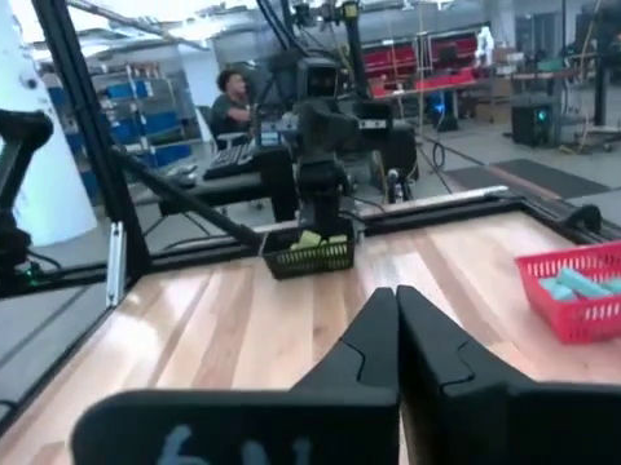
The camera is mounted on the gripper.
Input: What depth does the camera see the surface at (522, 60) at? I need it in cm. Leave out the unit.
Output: 438.4
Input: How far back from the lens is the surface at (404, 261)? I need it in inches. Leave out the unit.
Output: 25.6
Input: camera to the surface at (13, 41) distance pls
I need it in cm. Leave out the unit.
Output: 381.5
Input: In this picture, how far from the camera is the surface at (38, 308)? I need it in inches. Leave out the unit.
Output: 118.2
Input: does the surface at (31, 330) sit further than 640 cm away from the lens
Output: no
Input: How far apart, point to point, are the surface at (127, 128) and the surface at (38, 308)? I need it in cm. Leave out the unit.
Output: 234.7
